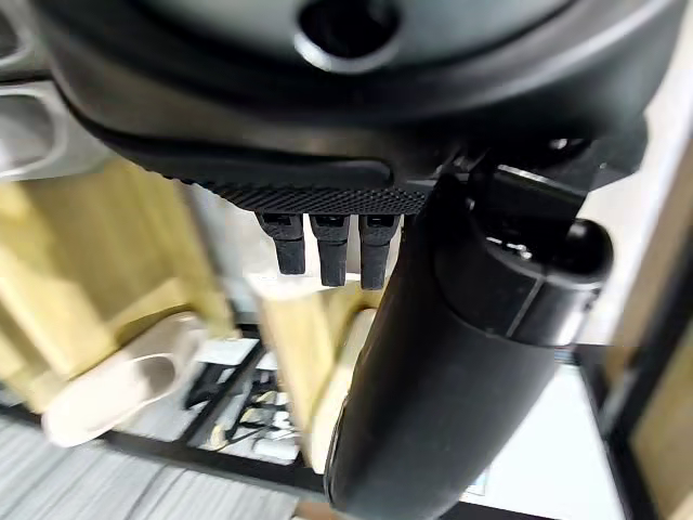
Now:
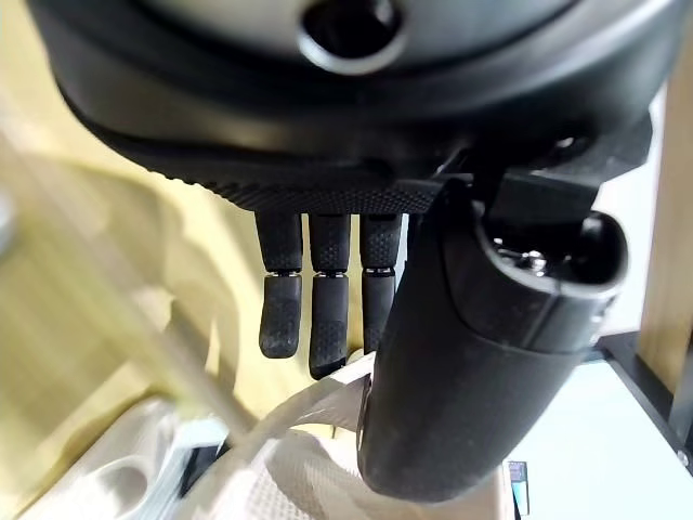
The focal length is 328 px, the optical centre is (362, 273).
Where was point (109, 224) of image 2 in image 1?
hidden
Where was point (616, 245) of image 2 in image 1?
on the gripper
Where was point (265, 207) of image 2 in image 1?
on the gripper
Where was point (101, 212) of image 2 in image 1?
hidden
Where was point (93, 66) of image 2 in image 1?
on the gripper
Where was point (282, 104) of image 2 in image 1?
on the gripper
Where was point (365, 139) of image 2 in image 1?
on the gripper
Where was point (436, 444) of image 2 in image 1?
on the gripper
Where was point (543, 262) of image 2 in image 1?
on the gripper
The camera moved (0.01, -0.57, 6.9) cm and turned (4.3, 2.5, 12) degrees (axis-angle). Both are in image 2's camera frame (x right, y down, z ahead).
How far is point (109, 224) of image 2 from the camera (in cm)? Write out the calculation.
Same point in image 1: hidden, so can't triangulate
Depth ≈ 12.6 cm
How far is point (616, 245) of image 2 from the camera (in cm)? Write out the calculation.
Same point in image 1: it moves with the camera, so can't triangulate
Depth ≈ 5.1 cm
